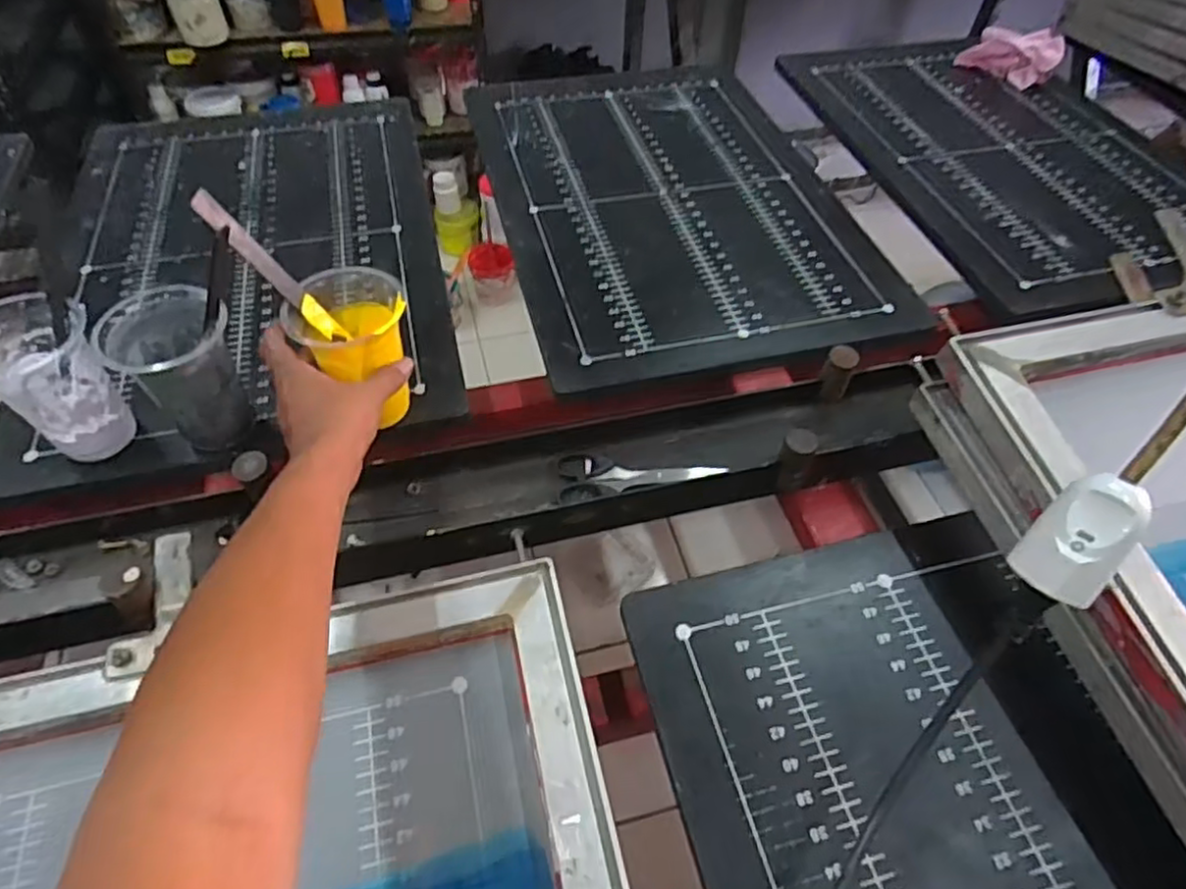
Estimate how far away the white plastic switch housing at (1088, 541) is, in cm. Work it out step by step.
Edges: (1128, 482), (1039, 592)
Real span across the line of sight ≈ 7.1 cm
Span in pixels = √((1128 − 1039)² + (592 − 482)²) = 141 px
Focal length ≈ 690 px
Distance = focal length × real span ÷ span in pixels = 690 × 7.1 ÷ 141 = 34.7 cm
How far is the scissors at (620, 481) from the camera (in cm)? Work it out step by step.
Edges: (558, 498), (727, 469)
Real span across the line of sight ≈ 14.0 cm
Span in pixels = √((727 − 558)² + (498 − 469)²) = 171 px
Distance = focal length × real span ÷ span in pixels = 690 × 14.0 ÷ 171 = 56.5 cm
